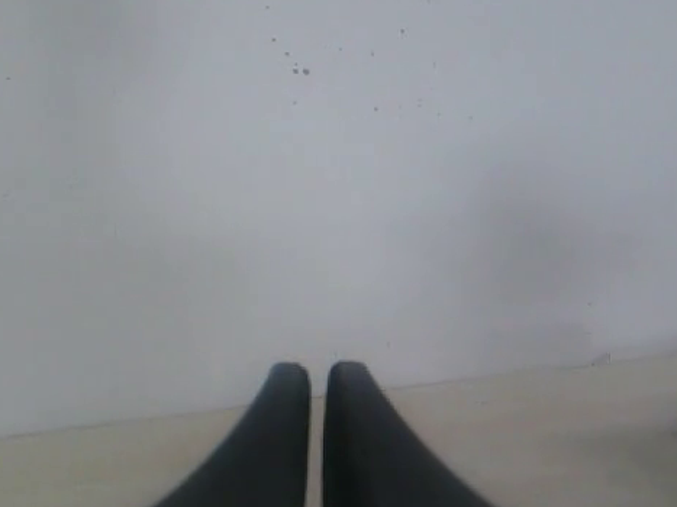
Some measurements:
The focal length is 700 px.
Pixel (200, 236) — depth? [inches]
Approximately 25.5 in.
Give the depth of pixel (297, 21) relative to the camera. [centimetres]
It's roughly 60.9 cm from the lens.
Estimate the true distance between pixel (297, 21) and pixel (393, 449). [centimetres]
approx 56.9 cm
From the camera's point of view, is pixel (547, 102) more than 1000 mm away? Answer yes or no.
no
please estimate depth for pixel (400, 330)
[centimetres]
About 70.1 cm from the camera.
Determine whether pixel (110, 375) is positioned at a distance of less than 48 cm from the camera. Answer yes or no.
no
